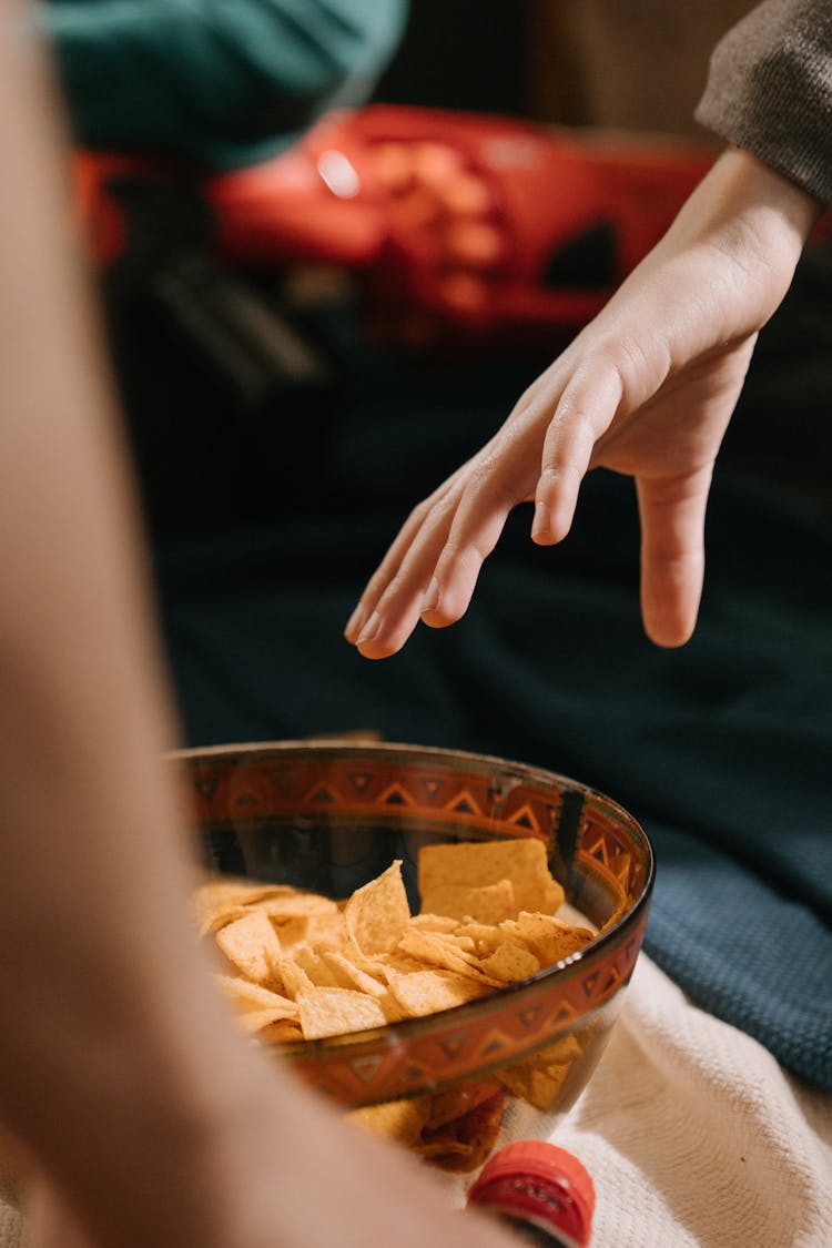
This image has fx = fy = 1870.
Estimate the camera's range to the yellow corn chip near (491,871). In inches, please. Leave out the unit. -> 26.4
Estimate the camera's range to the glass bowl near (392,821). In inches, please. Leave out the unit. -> 27.6
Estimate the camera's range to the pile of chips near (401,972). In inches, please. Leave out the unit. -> 24.1
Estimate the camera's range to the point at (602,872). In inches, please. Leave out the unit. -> 25.7
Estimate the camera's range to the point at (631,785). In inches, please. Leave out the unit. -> 37.4
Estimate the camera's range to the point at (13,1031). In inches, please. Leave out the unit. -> 17.1
